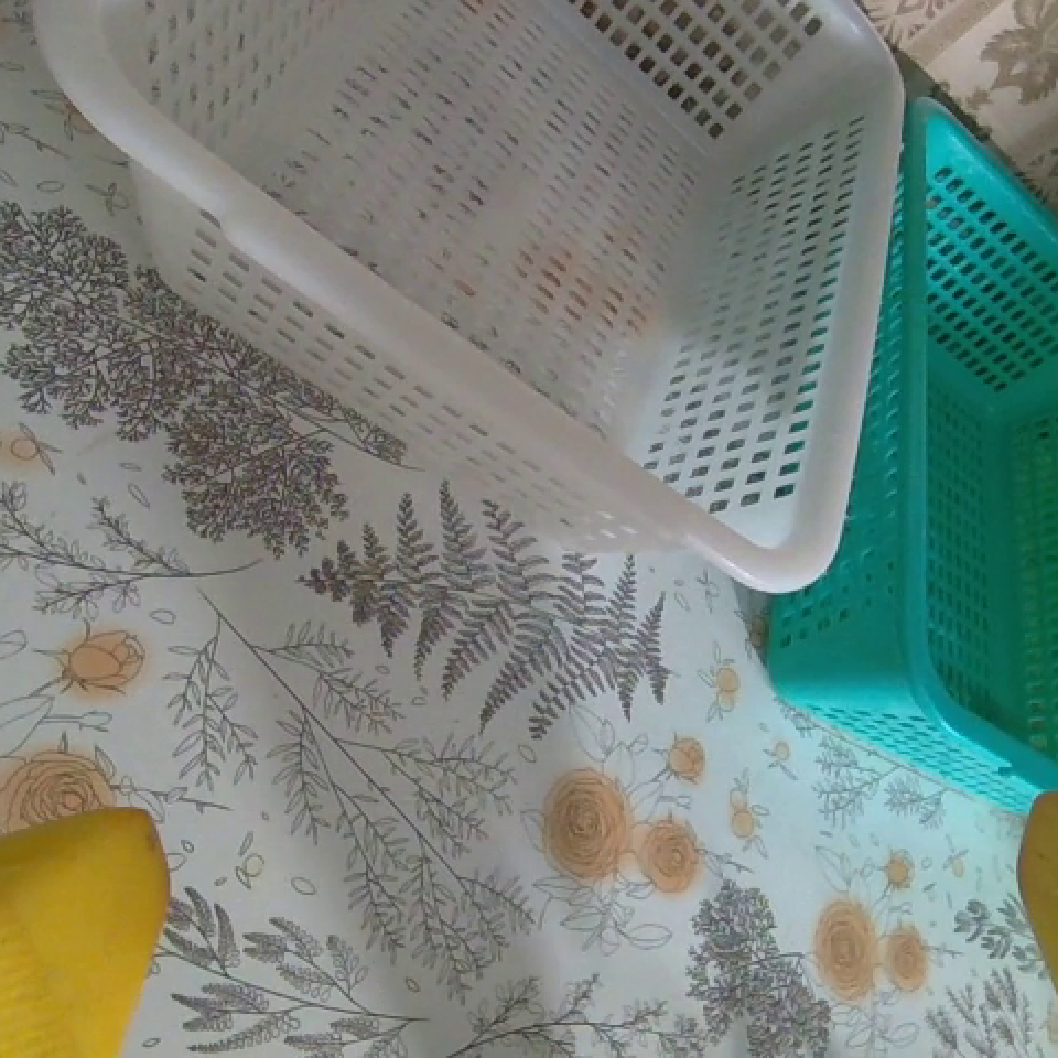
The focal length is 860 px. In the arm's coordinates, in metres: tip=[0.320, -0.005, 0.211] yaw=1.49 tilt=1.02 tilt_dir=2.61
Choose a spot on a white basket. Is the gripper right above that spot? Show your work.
White basket: at (613, 208)
Going straight down, the gripper lands at: (187, 892)
Error right in the image ~ 0.145 m
Error up in the image ~ 0.319 m
Image right, in the arm's axes = (cos(yaw), sin(yaw)) = (cos(1.49), sin(1.49)) = (0.081, 0.997)
Image up, in the arm's axes = (-sin(yaw), cos(yaw)) = (-0.997, 0.081)
Move = error right * image right + error up * image up = 0.145 * (0.081, 0.997) + 0.319 * (-0.997, 0.081) = (-0.306, 0.170) m
New position = tip + move = (0.320, -0.005) + (-0.306, 0.170) = (0.014, 0.165) m
Length of the move = sqrt((-0.306)**2 + 0.170**2) = 0.350 m
Lined up (within 0.02 m)? 0.350 >= 0.02, so no
